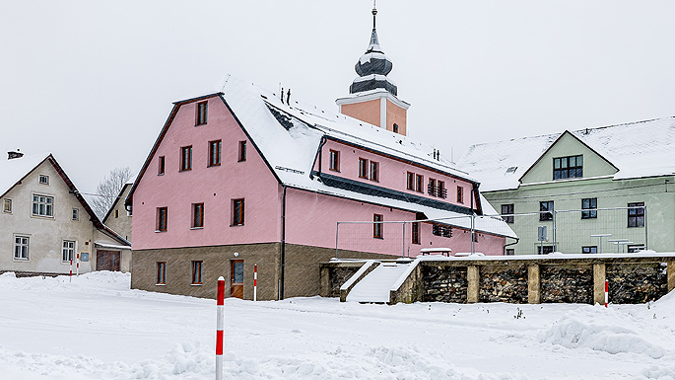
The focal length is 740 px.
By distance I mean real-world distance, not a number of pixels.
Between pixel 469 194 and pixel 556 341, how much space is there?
31278mm

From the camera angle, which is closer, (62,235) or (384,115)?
(62,235)

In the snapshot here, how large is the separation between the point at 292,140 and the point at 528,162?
23.8 m

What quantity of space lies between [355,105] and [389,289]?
39410 millimetres

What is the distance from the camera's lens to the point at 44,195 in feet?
150

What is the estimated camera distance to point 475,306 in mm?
22436

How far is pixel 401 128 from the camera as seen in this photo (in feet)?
208

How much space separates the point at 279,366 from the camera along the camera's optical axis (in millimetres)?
8901

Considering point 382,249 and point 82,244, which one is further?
point 82,244

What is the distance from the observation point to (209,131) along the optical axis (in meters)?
31.9

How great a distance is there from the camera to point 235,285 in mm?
29260

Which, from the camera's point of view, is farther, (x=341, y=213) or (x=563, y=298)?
(x=341, y=213)

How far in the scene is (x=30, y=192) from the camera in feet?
147

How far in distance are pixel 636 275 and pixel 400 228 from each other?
13.9 m

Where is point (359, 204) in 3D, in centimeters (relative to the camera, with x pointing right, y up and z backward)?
(94, -65, -3283)

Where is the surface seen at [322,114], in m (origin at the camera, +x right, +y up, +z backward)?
(-0.76, 3.78, -37.59)

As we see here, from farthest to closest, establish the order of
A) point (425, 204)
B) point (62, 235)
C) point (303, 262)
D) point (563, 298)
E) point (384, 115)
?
point (384, 115), point (62, 235), point (425, 204), point (303, 262), point (563, 298)

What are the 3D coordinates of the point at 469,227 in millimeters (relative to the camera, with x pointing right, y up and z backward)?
(6760, -1919, -38717)

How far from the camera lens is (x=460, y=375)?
31.1 ft

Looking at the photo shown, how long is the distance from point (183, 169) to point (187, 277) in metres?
4.86

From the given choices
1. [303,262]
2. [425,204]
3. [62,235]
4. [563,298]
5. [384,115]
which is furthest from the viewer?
[384,115]

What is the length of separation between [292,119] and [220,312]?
2588 centimetres

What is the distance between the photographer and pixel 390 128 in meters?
60.8
